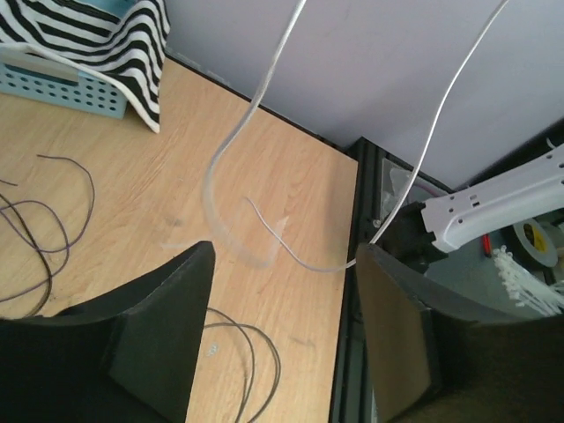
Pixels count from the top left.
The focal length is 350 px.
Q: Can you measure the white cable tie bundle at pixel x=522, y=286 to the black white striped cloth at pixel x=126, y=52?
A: 86.9 cm
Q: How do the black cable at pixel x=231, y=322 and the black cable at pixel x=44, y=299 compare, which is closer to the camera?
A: the black cable at pixel x=44, y=299
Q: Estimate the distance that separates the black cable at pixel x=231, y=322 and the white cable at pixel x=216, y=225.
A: 13.9 cm
